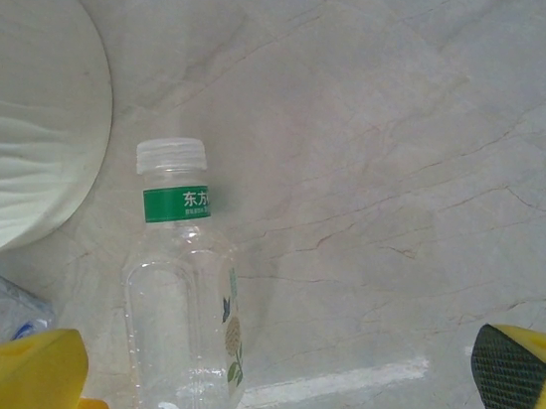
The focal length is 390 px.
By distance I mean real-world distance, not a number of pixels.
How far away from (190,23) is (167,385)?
223 millimetres

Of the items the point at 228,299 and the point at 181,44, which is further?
the point at 181,44

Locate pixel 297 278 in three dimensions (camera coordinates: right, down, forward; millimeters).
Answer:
(16, 47, 250)

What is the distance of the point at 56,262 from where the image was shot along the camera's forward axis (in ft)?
0.964

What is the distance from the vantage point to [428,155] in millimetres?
227

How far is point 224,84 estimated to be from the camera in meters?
0.253

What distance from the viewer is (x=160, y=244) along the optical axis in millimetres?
214

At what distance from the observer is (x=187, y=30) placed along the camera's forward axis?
257 millimetres

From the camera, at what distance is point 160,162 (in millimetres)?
218

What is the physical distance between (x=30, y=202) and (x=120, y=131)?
7.8 cm

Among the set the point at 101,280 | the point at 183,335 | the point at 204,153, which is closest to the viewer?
the point at 183,335

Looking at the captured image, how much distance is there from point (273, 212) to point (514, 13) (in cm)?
17.7

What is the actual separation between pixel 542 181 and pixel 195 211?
0.194 metres

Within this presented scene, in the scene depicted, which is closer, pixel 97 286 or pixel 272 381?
pixel 272 381

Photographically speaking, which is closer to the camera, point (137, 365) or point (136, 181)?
point (137, 365)

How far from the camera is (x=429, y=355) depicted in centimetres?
23.4

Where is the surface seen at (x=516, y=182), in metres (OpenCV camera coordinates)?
(0.136, -0.012, 0.216)

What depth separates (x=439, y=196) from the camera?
0.227 metres

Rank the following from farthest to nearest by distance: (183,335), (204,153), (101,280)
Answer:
(101,280)
(204,153)
(183,335)

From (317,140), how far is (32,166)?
161 mm

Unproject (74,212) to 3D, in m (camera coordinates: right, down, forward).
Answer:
(-0.145, 0.006, 0.284)

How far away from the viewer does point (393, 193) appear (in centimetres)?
23.3

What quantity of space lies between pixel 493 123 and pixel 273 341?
18.8 centimetres
